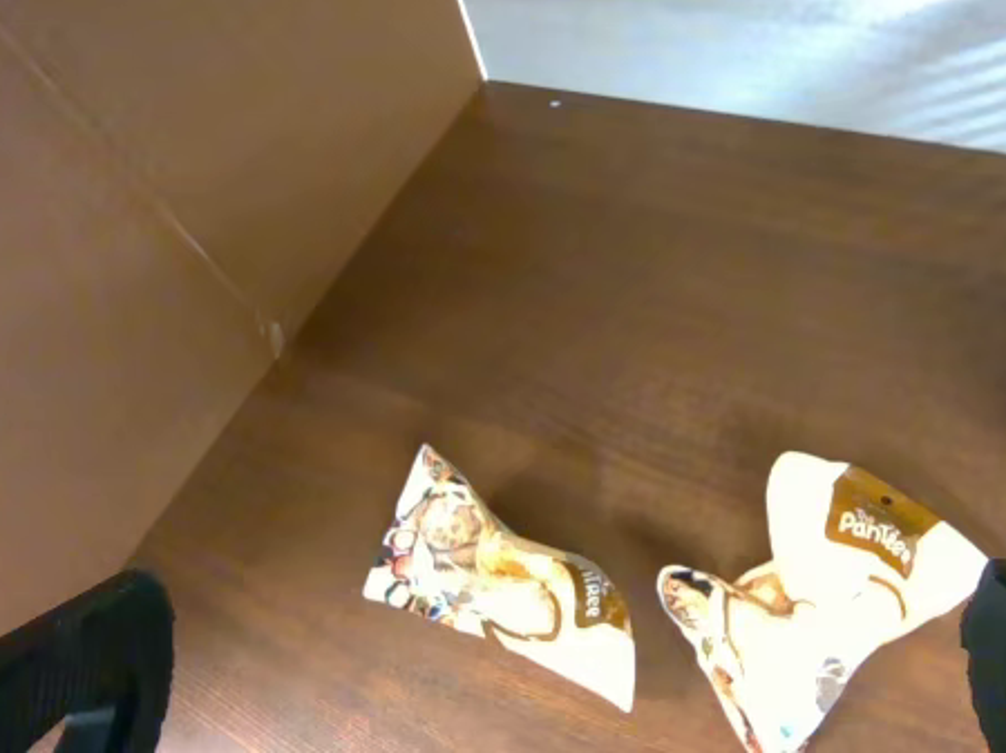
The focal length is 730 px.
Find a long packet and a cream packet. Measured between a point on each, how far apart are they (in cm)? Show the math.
Long packet: pixel (499, 586), depth ≈ 48.8 cm
Cream packet: pixel (872, 570), depth ≈ 45.8 cm
Gap in the image plane ≈ 24.1 cm
Depth gap = 48.8 − 45.8 = 3.0 cm
Total distance = √(gap in the image plane² + depth gap²) = √(24.1² + 3.0²) = 24.3 cm
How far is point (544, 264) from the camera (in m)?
0.705
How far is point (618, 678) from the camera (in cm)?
46.1
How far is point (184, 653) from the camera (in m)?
0.547
